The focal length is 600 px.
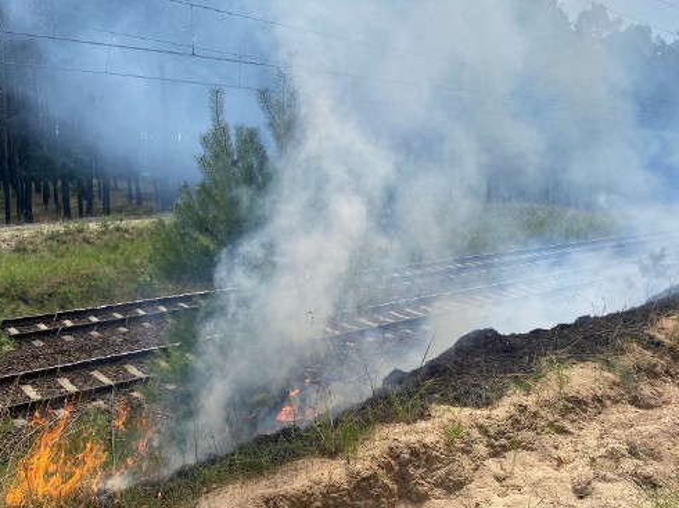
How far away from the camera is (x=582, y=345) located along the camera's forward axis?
5.53 m

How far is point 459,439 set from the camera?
373 centimetres

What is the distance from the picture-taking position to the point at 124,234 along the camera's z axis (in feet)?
54.5

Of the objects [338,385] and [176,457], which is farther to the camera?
[338,385]

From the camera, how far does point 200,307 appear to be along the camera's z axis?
495 cm

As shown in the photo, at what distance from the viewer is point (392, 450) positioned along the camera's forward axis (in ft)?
11.4

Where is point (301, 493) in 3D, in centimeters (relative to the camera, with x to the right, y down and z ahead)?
(-20, 122, 304)

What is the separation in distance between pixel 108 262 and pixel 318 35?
6744 mm

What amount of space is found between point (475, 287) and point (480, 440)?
7682 millimetres

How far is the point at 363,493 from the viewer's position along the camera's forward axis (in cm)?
322

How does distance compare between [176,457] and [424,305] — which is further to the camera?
[424,305]

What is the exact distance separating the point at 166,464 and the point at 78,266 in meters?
8.76

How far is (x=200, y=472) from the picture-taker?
349 cm

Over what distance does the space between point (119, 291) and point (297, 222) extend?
23.5 feet

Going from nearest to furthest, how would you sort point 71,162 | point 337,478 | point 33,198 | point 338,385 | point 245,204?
point 337,478, point 245,204, point 338,385, point 71,162, point 33,198

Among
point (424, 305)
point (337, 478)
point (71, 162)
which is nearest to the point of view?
point (337, 478)

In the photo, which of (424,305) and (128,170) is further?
(128,170)

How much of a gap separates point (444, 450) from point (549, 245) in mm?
14043

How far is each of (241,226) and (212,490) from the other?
231 centimetres

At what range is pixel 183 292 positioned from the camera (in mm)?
10230

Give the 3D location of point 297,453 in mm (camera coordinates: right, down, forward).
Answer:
(-258, 1208, 3612)

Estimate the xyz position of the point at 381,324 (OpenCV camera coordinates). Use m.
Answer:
(0.58, 0.99, 8.40)

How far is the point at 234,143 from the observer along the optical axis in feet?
16.4
